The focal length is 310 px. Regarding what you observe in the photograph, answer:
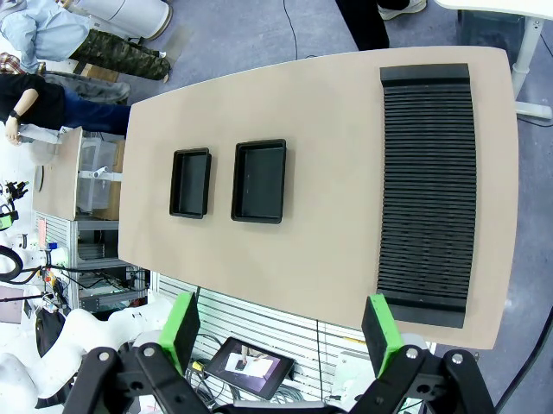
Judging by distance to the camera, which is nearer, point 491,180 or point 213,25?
point 491,180

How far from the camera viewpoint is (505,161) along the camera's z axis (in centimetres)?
45.3

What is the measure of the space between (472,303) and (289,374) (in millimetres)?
573

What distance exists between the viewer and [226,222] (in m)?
0.789

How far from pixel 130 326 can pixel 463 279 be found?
0.976 meters

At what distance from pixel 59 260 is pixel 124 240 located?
105.7cm

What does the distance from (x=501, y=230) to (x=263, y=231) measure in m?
0.517

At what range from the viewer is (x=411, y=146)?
53.6 cm

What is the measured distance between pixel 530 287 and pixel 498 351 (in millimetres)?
337

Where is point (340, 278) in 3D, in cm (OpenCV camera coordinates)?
(13.5, 13.3, 62.7)

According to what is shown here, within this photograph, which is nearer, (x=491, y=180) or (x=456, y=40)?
(x=491, y=180)

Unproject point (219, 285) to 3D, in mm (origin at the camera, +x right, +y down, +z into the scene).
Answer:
(-151, 190, 801)

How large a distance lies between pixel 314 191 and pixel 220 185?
0.269 metres

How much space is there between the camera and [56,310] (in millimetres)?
1685

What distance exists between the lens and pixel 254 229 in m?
0.744

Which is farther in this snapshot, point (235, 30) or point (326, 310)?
point (235, 30)

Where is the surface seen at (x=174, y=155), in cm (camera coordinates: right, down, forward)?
(-29.6, -17.1, 85.7)

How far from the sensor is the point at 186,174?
0.872 meters

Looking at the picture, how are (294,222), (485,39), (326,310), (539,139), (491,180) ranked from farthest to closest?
(539,139), (485,39), (294,222), (326,310), (491,180)

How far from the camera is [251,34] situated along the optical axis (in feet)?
6.014

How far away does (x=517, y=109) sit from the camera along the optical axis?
1002 mm

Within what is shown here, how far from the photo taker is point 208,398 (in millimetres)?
994

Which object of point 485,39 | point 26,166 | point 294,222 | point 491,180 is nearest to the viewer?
point 491,180
